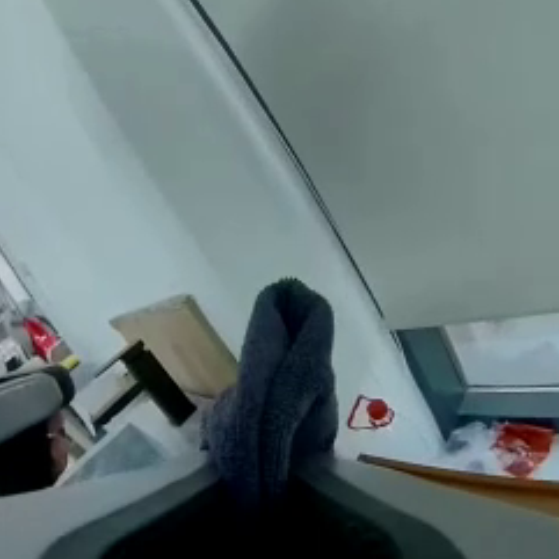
* **the cloth at [277, 420] maximum length (centimeters):** 6.1
